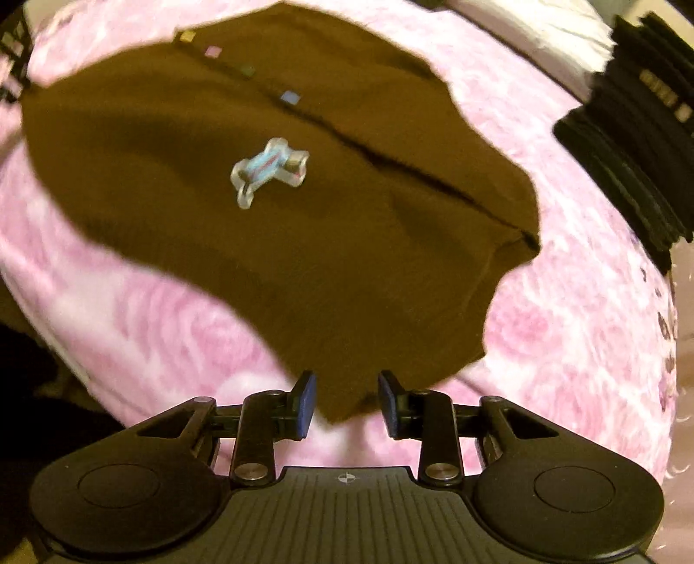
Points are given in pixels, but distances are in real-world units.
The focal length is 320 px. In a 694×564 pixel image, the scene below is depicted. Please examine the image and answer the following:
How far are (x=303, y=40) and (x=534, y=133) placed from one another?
411mm

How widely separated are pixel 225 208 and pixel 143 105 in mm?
168

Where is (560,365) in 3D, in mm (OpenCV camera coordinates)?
(224, 68, 295)

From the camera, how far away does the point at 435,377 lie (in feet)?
0.82

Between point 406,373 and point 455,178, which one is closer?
point 406,373

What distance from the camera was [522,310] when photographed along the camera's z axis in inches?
11.96

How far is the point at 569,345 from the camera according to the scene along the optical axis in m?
0.31

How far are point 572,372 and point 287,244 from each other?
1.064 ft

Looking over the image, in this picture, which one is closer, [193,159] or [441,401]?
[441,401]

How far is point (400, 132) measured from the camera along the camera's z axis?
1.089ft

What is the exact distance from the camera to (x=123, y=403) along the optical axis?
20.8 centimetres

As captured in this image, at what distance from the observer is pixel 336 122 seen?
30.8 centimetres

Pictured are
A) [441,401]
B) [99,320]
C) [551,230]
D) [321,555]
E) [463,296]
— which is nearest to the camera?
[321,555]

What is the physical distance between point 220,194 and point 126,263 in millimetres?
98

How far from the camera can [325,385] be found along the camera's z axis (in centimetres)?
22.8

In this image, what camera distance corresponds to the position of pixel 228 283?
0.23 meters

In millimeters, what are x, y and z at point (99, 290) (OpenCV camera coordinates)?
(-208, -9, 208)

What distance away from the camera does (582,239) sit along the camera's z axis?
38.8 cm

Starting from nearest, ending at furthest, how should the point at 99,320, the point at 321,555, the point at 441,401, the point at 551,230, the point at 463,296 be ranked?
the point at 321,555 < the point at 441,401 < the point at 99,320 < the point at 463,296 < the point at 551,230

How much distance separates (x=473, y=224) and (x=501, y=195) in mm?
77

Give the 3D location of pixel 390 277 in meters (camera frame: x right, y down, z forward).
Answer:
(0.031, -0.020, 0.267)

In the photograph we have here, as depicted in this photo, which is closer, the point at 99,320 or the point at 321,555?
the point at 321,555

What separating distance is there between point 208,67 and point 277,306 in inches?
12.13
